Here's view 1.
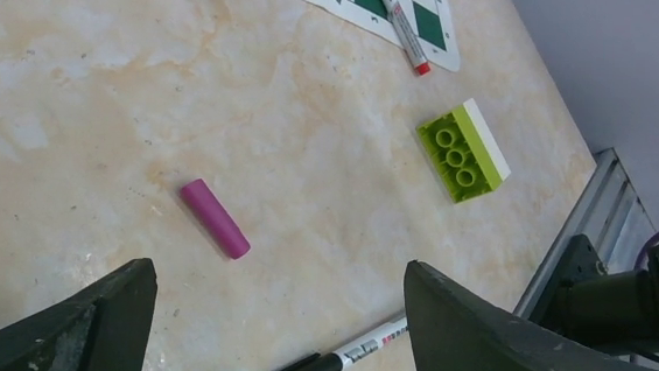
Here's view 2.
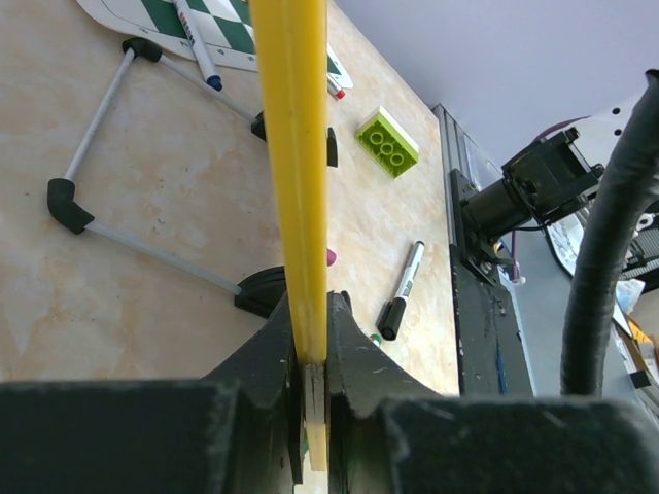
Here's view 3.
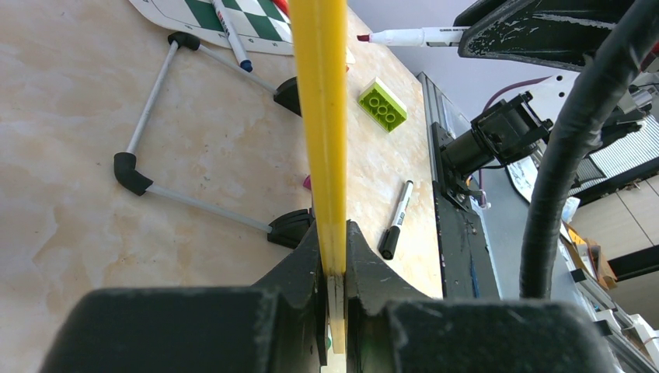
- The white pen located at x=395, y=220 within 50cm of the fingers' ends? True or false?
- true
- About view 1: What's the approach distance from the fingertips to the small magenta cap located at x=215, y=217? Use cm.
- Along the gripper's pointing direction, the small magenta cap located at x=215, y=217 lies ahead of the fingertips by 6.5cm.
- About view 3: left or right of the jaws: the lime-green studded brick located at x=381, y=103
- The lime-green studded brick located at x=381, y=103 is positioned to the gripper's right.
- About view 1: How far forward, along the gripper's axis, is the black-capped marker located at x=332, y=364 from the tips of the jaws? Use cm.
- Only counting the approach direction, the black-capped marker located at x=332, y=364 is forward of the fingertip plane by 2.0cm.
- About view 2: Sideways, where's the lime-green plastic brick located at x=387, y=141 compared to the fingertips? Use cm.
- I need to move sideways to line up with the lime-green plastic brick located at x=387, y=141, and the move is 7.7cm right.
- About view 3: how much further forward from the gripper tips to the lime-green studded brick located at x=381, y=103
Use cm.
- The gripper's remaining advance to be level with the lime-green studded brick located at x=381, y=103 is 30.3cm.
